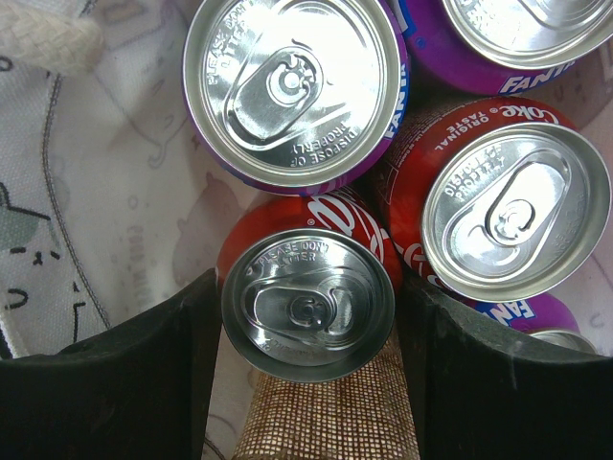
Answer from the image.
In this wrist-cam shot, is the purple Fanta can located at (x=486, y=47) on the left or the right side of the fingers?
Right
Along the approach direction, how far must the gripper still advance to reach the purple Fanta can located at (x=486, y=47)?
12 millimetres
camera to the red Coca-Cola can located at (x=309, y=268) distance pls
109 millimetres
